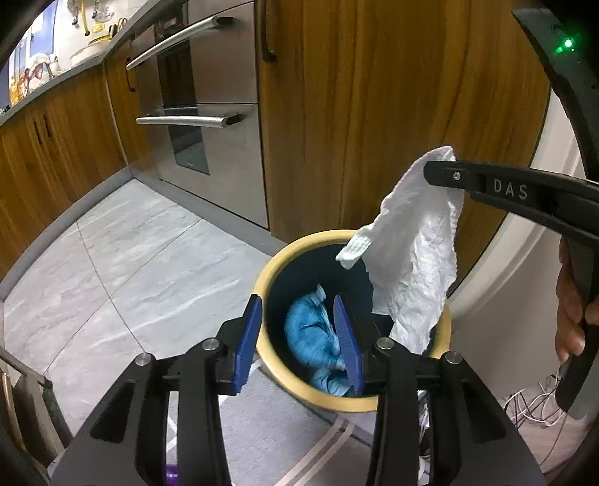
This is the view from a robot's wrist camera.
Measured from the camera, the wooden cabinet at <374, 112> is 26.5 cm away.
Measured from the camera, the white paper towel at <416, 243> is 18.1 cm away.
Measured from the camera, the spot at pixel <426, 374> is 6.3 cm away.
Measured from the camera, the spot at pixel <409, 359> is 6.6 cm away.
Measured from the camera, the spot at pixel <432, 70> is 18.0 cm away.
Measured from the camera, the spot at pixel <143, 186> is 101.2 cm away.
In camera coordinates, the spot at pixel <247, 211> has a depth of 58.6 cm.
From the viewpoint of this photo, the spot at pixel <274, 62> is 28.6 cm away.
